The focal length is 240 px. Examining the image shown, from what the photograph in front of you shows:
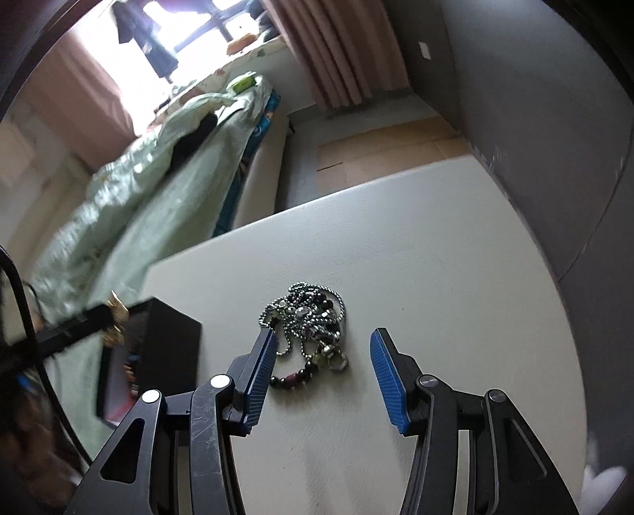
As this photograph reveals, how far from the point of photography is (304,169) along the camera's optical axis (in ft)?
3.531

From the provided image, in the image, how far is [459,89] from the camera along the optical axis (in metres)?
0.609

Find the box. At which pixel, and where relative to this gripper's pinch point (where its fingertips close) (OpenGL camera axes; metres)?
[166, 349], offset (-0.120, -0.022, -0.026)

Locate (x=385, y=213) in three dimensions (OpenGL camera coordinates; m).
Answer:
(0.050, 0.046, -0.180)

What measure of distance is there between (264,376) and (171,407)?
4.0 cm

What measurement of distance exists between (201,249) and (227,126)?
0.586 m

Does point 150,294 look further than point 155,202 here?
No

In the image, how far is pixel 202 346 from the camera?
19.0 centimetres

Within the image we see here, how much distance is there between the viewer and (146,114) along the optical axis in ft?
4.379

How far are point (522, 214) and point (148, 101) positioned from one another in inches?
108.40

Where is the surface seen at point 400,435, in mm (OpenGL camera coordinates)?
(42, -86, -103)

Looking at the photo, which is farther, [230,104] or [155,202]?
[230,104]

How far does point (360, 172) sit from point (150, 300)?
0.911 metres

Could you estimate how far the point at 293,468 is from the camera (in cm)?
11.2

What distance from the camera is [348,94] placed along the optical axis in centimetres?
113.9

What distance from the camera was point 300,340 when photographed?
6.12 inches

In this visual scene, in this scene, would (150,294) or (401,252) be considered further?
(150,294)

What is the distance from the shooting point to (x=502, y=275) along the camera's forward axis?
0.119 metres
